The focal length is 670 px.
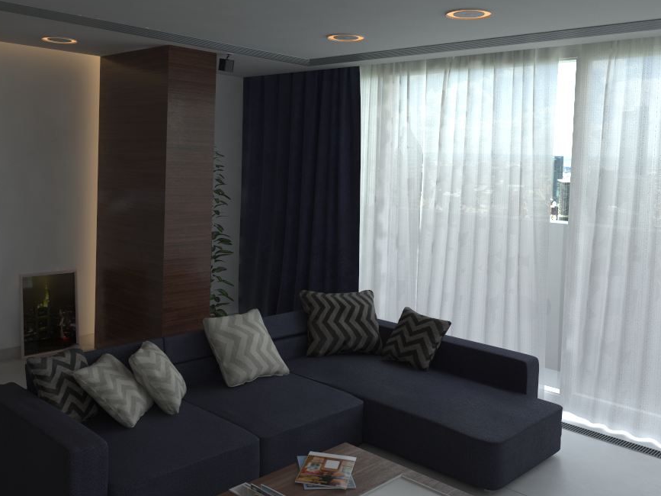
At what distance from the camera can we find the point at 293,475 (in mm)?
3008

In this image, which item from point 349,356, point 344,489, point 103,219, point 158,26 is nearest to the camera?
point 344,489

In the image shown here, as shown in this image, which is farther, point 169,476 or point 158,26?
point 158,26

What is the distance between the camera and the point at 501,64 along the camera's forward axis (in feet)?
16.2

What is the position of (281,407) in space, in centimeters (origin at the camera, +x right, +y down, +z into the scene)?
(-28, 89, 387)

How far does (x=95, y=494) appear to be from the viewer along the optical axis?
288cm

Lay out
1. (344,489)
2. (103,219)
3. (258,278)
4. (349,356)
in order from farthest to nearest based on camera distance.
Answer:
(258,278) > (103,219) > (349,356) > (344,489)

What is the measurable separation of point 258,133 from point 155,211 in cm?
190

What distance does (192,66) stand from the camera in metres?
5.12

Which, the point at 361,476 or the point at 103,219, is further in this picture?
the point at 103,219

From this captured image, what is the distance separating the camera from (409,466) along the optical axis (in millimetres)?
3945

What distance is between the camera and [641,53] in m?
4.31

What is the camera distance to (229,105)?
6740mm

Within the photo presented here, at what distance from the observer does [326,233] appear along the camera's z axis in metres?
6.19

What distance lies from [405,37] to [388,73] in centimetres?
130

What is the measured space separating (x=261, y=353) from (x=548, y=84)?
2727 mm

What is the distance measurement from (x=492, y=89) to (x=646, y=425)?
253cm

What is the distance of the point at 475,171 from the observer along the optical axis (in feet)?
17.2

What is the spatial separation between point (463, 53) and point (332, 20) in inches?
56.6

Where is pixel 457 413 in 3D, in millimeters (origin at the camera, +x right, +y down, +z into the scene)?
(712, 926, 3920)

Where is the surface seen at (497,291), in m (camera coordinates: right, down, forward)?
(1.26, 0.32, 5.18)

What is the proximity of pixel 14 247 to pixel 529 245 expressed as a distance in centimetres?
406

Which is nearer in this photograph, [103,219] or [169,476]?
[169,476]
